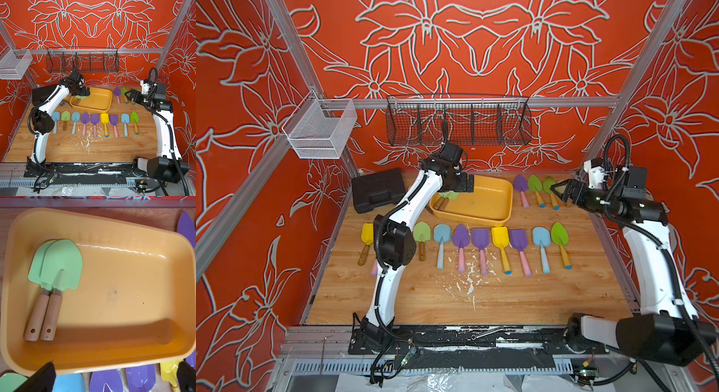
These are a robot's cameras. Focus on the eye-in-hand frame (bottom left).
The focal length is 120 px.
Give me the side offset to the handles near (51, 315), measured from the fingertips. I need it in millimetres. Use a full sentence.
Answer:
To be in line with the handles near (51, 315), the fingertips should slide 117 mm to the left.
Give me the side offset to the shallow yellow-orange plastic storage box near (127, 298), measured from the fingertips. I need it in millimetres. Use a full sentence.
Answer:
To be in line with the shallow yellow-orange plastic storage box near (127, 298), the fingertips should slide 30 mm to the right.
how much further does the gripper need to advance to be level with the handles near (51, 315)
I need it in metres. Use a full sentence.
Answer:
Depth-wise, along the approach, the handles near (51, 315) lies in front of the fingers by 0.126 m.
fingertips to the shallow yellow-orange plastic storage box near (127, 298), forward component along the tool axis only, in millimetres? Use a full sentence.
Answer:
The approach-axis offset between the TCP and the shallow yellow-orange plastic storage box near (127, 298) is 206 mm.
